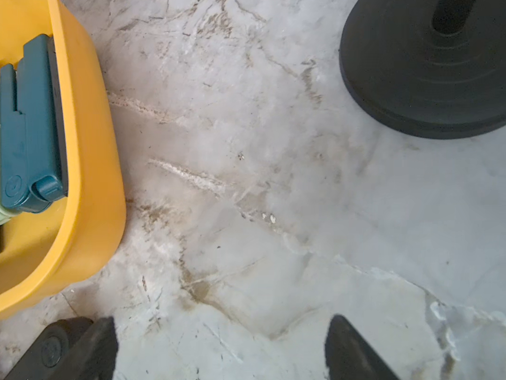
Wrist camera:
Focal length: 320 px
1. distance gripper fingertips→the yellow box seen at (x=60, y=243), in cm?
10.9 centimetres
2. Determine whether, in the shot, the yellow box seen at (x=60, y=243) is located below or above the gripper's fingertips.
above
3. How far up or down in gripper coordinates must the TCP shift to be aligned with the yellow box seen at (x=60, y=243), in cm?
down: 2.4 centimetres
